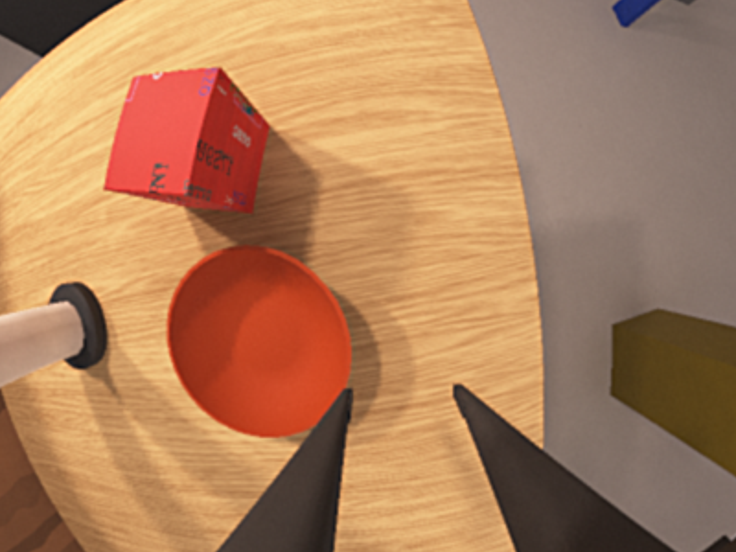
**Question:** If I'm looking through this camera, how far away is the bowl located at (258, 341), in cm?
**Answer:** 24.9 centimeters

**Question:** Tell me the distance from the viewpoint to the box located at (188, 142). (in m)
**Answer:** 0.146 meters

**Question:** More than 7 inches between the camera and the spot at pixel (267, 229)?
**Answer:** Yes

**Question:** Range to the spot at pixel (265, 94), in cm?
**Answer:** 23.7 centimeters

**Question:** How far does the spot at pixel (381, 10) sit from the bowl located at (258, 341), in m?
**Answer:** 0.303 meters

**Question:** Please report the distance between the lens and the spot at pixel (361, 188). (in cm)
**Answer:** 24.2 centimeters

